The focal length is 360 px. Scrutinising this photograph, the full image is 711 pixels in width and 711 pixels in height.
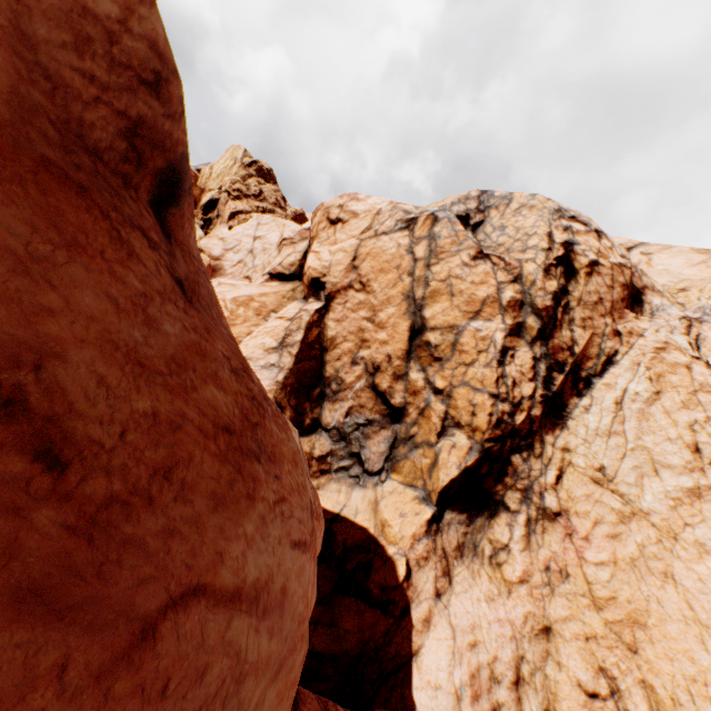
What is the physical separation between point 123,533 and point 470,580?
1711 cm

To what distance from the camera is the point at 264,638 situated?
2.19 metres

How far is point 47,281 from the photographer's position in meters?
1.60

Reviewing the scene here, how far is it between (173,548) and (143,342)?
1144 mm

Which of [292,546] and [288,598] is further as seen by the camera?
[292,546]

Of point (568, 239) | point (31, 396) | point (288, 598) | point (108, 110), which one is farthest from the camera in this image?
point (568, 239)

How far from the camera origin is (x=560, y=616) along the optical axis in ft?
45.6

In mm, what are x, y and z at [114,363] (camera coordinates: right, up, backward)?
(-1226, -42, -1812)

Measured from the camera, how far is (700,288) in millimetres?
22969

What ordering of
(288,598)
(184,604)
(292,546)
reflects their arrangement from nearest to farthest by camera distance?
(184,604), (288,598), (292,546)

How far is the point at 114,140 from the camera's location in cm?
222

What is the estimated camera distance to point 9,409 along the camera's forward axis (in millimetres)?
1285

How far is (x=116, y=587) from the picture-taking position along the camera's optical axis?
1420mm

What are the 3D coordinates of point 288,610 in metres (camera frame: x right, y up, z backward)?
(-0.49, -1.85, -2.58)

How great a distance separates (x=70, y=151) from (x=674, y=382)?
2386cm

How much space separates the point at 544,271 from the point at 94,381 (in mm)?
19620

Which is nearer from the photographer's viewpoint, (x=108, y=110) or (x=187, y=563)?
(x=187, y=563)

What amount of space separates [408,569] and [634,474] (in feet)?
38.1

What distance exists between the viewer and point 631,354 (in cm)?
1838

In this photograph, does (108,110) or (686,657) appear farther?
(686,657)

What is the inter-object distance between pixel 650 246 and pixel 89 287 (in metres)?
69.6

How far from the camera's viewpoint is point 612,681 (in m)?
12.9

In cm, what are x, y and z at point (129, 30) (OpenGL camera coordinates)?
(-129, 185, -203)
